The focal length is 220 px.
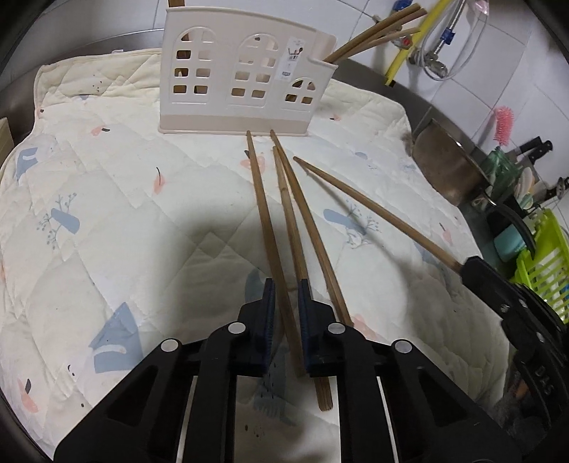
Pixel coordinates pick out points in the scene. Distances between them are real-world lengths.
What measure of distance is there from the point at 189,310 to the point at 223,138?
18.2 centimetres

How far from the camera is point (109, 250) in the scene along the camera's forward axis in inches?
4.57

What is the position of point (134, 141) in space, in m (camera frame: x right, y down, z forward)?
(-0.163, -0.094, 0.179)

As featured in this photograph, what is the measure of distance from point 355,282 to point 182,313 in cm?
12.6

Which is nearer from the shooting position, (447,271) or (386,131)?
(447,271)

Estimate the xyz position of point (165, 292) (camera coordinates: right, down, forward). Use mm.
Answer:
(-75, 38, 117)

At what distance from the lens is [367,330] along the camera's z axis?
14.1cm

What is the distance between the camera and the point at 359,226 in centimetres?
20.1

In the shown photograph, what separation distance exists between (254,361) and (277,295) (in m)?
0.072

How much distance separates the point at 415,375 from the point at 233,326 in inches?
2.71

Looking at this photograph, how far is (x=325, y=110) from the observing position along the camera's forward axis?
0.340 meters

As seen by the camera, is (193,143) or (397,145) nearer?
(193,143)

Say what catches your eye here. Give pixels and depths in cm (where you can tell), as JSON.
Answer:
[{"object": "green dish rack", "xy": [544, 264]}, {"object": "cream utensil holder", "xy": [242, 75], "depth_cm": 17.5}]

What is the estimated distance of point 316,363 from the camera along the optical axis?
65 mm

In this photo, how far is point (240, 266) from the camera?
14.3 cm

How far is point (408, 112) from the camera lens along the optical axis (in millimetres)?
430

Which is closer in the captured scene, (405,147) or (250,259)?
(250,259)

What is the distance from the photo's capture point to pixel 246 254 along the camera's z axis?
0.491 ft
